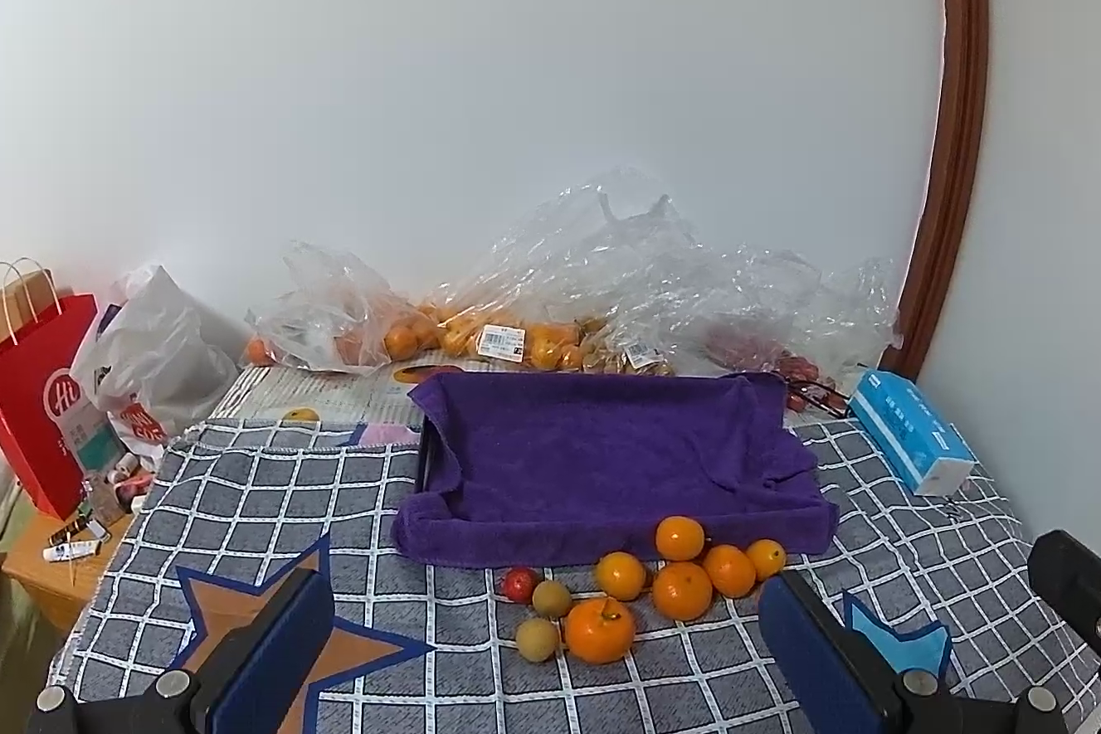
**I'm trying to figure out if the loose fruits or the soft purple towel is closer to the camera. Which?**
loose fruits

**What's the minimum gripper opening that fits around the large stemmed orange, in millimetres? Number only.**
43

